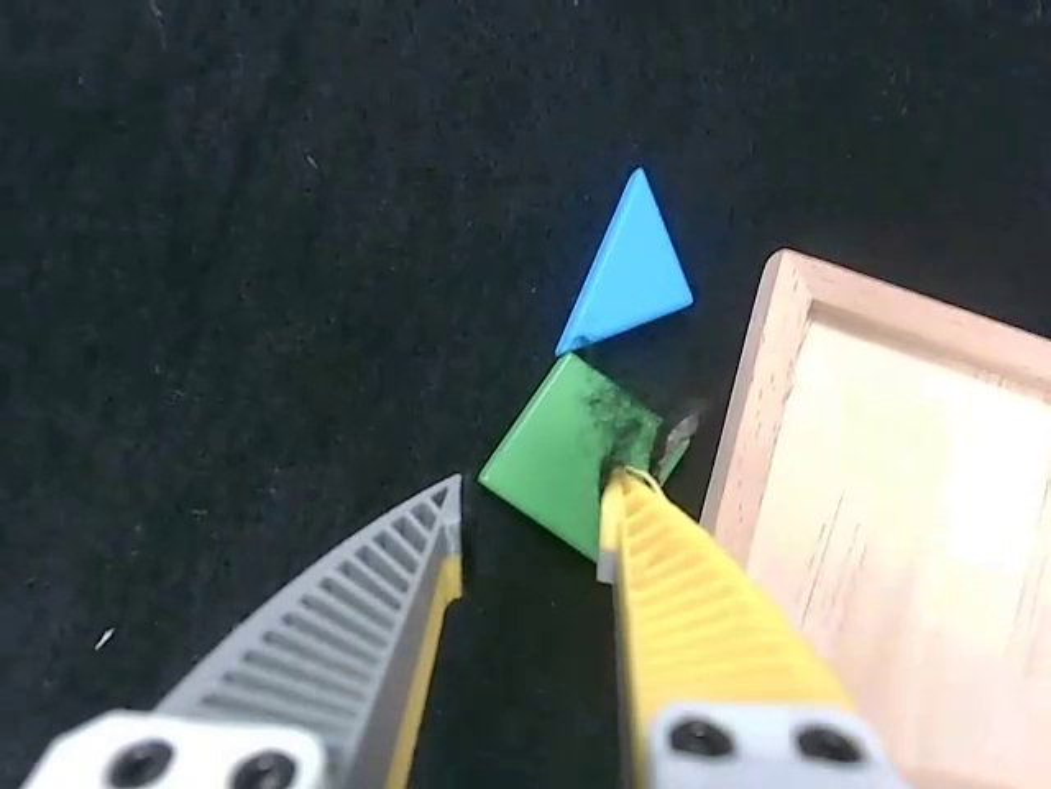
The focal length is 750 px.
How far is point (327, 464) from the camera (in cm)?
16.2
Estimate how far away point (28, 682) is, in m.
0.15
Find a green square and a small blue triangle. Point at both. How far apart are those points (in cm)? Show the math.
Green square: at (582, 419), depth ≈ 16.2 cm
Small blue triangle: at (636, 283), depth ≈ 16.5 cm
Gap in the image plane ≈ 3.2 cm
Depth gap = 16.5 − 16.2 = 0.3 cm
Total distance = √(gap in the image plane² + depth gap²) = √(3.2² + 0.3²) = 3.2 cm
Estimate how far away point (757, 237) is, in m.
0.18
